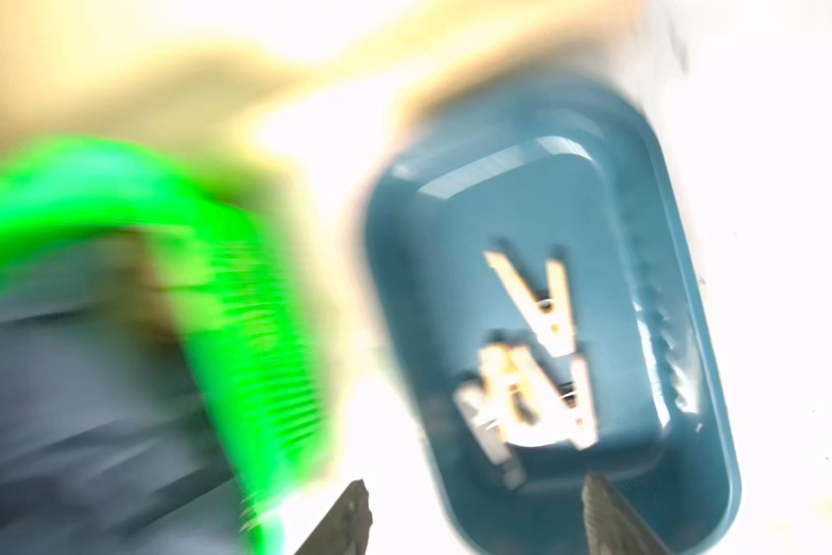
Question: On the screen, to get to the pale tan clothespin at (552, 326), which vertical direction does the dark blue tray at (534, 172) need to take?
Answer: down

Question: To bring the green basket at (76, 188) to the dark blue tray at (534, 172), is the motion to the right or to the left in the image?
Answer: right

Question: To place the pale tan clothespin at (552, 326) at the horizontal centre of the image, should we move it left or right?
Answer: left

